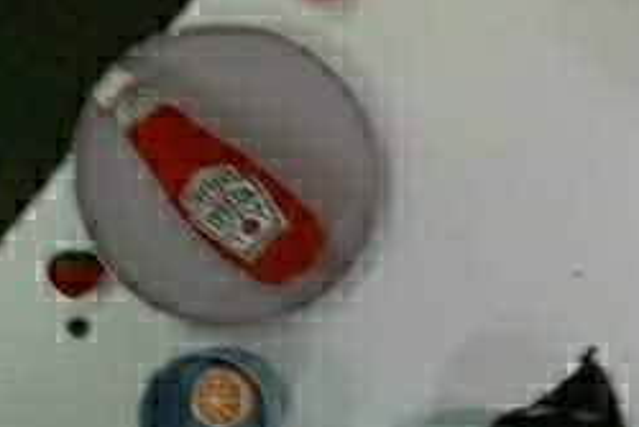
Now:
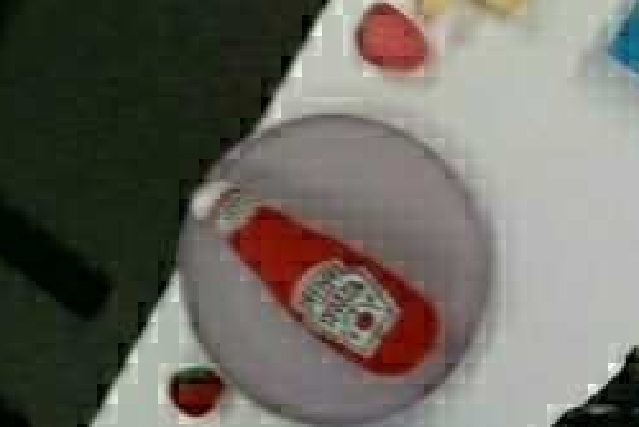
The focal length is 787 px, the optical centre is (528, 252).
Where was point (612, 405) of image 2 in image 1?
on the gripper
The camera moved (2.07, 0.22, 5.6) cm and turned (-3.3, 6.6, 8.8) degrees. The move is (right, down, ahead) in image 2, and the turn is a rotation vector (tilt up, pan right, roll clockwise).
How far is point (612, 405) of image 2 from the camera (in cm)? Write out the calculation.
Same point in image 1: it moves with the camera, so can't triangulate
Depth ≈ 14.5 cm
